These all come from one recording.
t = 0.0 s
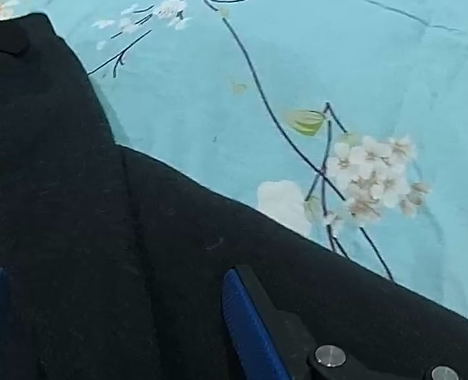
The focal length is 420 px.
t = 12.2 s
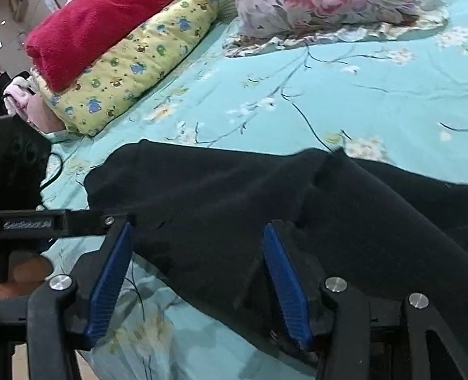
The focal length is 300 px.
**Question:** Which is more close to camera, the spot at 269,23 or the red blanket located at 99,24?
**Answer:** spot at 269,23

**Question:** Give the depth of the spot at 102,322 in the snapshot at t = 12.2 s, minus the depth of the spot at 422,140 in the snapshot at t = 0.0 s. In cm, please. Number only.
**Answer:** -9.8

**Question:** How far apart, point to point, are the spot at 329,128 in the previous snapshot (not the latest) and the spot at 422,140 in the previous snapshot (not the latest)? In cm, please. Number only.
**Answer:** 4.4

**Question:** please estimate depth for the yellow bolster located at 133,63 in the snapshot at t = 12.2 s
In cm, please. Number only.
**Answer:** 63.9

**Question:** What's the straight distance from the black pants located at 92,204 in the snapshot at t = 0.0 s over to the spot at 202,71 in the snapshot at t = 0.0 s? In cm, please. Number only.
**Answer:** 10.8

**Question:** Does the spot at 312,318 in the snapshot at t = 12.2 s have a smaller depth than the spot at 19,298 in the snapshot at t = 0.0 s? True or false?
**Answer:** True

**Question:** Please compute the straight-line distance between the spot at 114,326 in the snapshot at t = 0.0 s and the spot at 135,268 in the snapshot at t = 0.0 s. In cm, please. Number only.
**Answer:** 2.2

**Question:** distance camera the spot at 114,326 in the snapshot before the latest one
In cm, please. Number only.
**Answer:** 13.2

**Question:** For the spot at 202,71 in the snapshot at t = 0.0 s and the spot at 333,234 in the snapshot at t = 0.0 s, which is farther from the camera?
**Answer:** spot at 202,71 in the snapshot at t = 0.0 s

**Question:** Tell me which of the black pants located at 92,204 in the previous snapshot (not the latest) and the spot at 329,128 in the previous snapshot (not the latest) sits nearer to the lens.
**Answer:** black pants located at 92,204 in the previous snapshot (not the latest)

